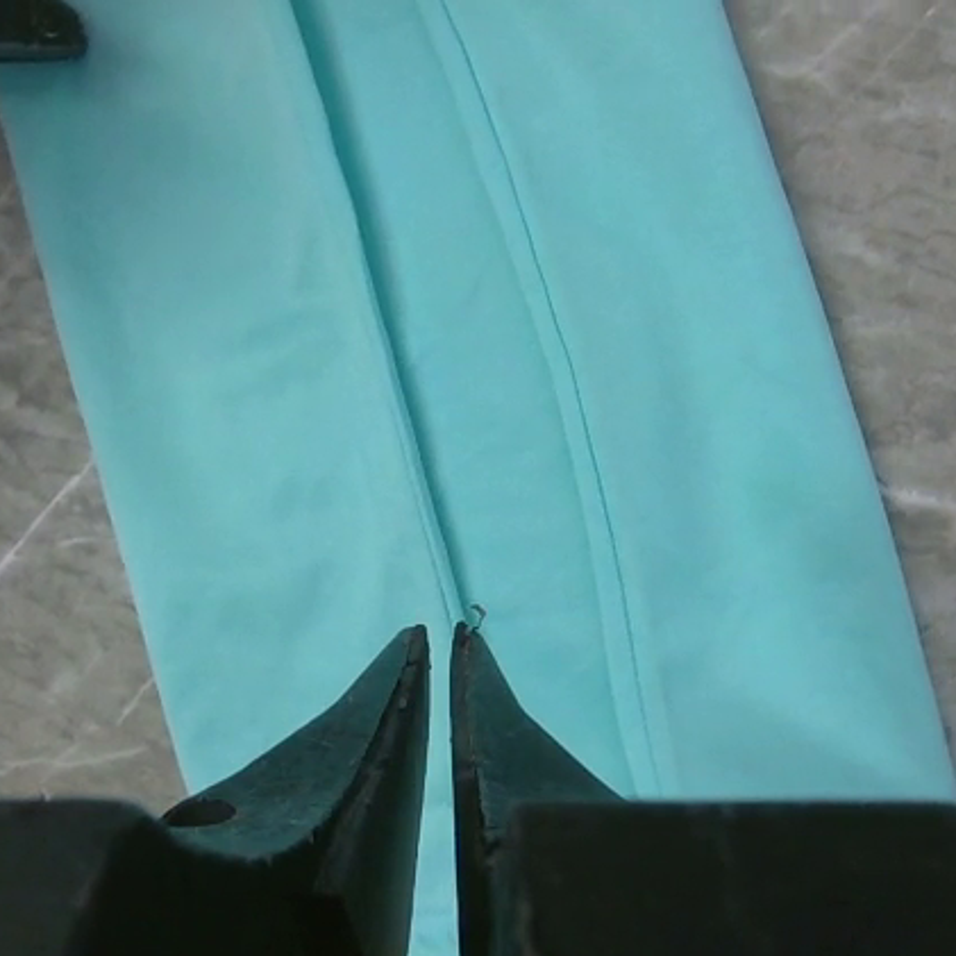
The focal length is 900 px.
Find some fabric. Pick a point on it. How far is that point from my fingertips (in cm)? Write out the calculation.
Where the fingertips would meet: pixel (437, 651), depth: about 14.9 cm
Fabric: pixel (439, 312), depth: about 28.2 cm
Forward = object depth - fingertip depth = 28.2 - 14.9 = 13.3 cm
Right of the fingertips: about -0.4 cm
Down from the fingertips: about -9.0 cm
Total distance = sqrt(forward^2 + right^2 + down^2) = sqrt(13.3^2 + (-0.4)^2 + (-9.0)^2) = 16.1 cm
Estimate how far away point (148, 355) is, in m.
0.311
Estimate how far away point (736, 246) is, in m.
0.257
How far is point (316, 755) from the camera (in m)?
0.092
